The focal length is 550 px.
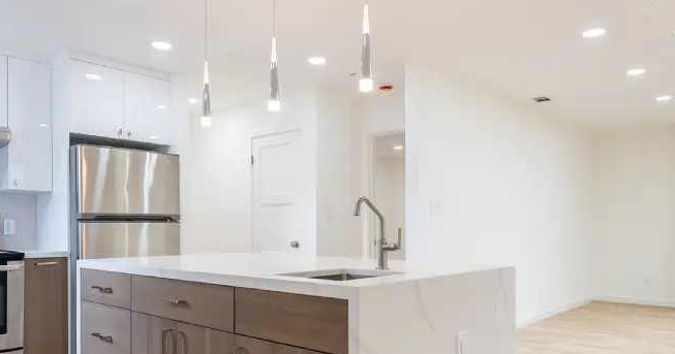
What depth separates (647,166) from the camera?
293 inches

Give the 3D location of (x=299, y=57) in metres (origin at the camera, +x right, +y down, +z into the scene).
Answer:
(-0.30, -0.91, 4.35)

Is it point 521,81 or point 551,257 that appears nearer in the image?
point 521,81

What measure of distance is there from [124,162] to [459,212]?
275cm

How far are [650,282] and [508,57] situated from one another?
15.3ft

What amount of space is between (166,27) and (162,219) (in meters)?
1.50

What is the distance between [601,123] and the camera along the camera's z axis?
7.09m

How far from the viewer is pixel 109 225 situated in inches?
155

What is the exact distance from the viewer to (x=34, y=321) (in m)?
3.59

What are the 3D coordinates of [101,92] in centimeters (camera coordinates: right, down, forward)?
(-178, -63, 414)

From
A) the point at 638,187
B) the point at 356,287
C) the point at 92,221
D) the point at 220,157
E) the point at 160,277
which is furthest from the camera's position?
the point at 638,187

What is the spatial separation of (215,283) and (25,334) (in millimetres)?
2435

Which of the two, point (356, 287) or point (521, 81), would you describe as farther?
point (521, 81)

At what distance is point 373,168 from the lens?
577 centimetres

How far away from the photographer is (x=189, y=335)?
6.52 feet

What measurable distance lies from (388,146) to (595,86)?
2.77 metres

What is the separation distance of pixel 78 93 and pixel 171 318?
255cm

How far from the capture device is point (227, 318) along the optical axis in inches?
72.4

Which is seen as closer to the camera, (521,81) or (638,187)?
(521,81)

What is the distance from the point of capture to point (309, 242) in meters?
5.26

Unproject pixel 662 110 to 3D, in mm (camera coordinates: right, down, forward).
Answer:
(3621, -713, 6352)

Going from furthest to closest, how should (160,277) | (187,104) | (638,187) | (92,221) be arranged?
(638,187) → (187,104) → (92,221) → (160,277)

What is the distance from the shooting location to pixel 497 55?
170 inches
